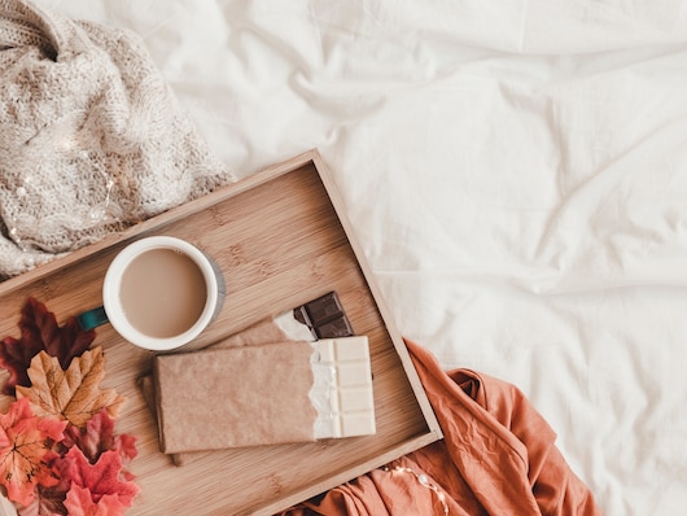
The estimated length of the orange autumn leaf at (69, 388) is 8 centimeters.
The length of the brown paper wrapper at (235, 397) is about 12 centimeters.
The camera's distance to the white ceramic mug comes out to 87 centimeters.
